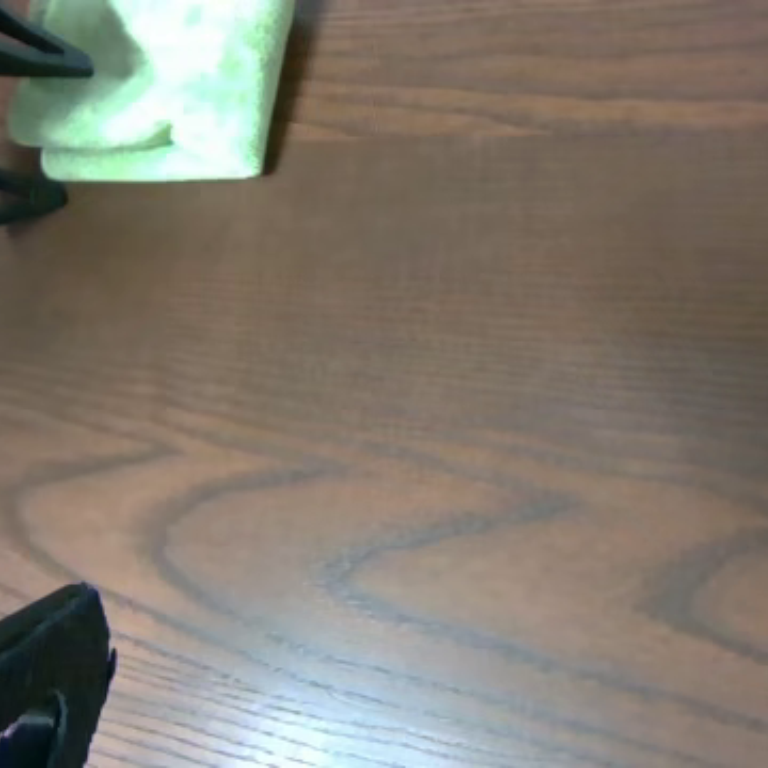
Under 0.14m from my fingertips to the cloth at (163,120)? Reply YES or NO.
NO
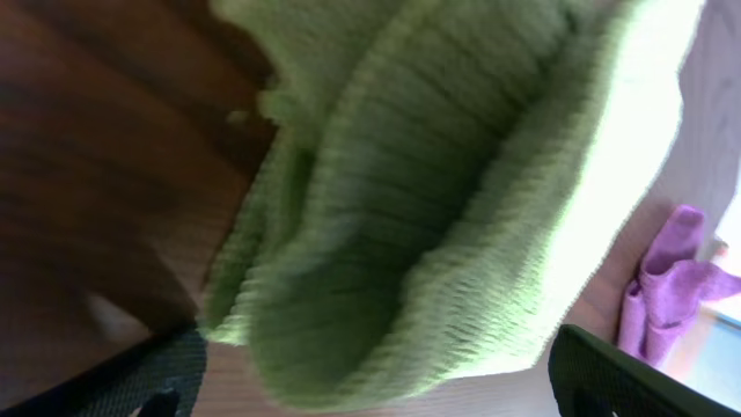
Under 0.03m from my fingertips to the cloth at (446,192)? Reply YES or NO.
NO
